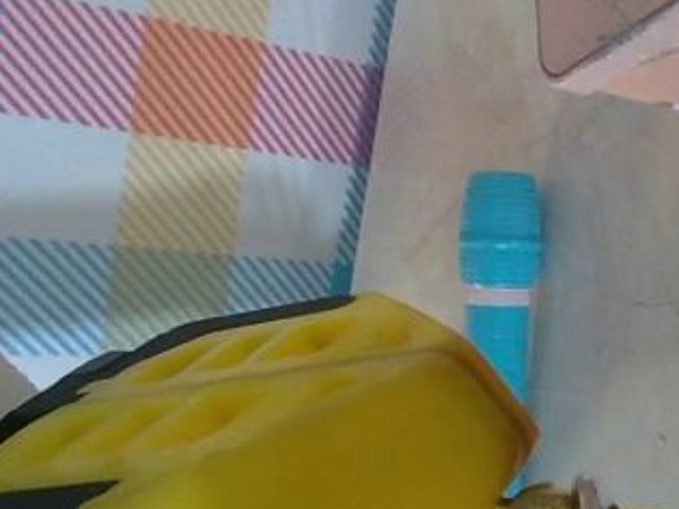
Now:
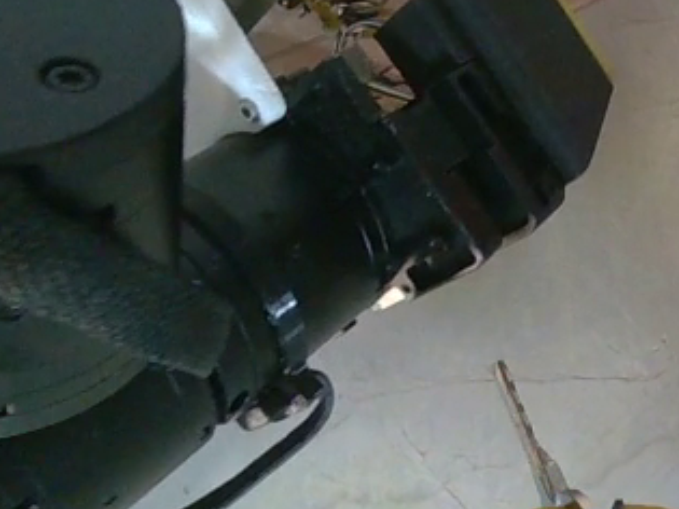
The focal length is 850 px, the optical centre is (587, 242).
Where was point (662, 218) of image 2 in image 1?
out of view
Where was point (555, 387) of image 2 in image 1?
out of view
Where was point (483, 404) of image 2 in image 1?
out of view
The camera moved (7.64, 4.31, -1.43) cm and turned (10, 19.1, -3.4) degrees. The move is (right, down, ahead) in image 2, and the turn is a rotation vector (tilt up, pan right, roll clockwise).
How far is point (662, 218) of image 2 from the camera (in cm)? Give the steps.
Same point in image 1: out of view, so can't triangulate
Depth ≈ 26.3 cm
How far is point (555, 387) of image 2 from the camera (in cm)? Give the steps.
Same point in image 1: out of view, so can't triangulate
Depth ≈ 26.8 cm
